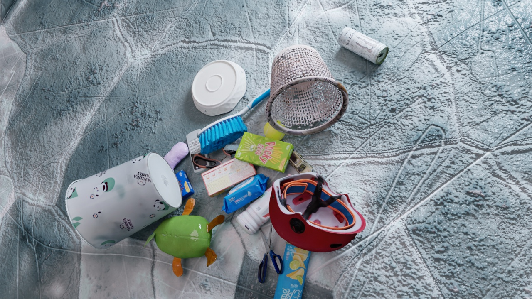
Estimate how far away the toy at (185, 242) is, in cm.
111.1
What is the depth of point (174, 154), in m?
1.23
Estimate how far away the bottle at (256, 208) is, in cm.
106.4
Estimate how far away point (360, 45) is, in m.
1.10
